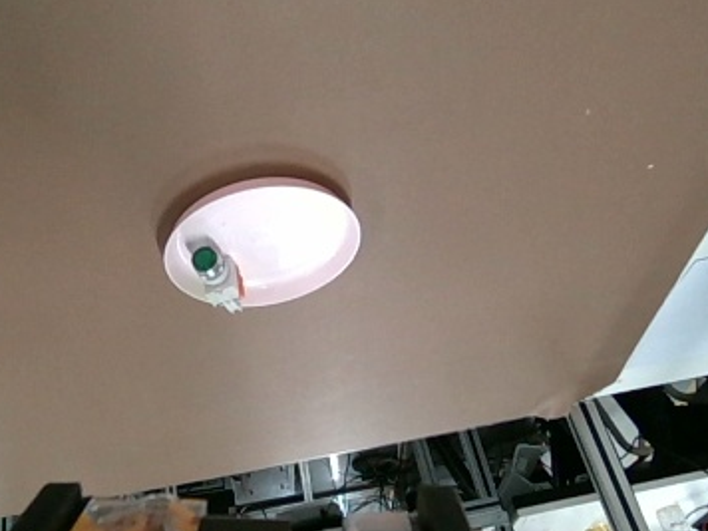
Seen from the camera, the spot at <172, 62> lies at a depth of 53.4 cm.
Checking the spot at <106, 428> against the spot at <156, 181>, the one with less depth is the spot at <156, 181>.
Measured from the camera, the closer of the spot at <345, 176> and the spot at <267, 52> is the spot at <267, 52>.
The depth of the spot at <607, 60> is 63.7 cm.
The range from the camera to the spot at <102, 166> is 60.0 cm.
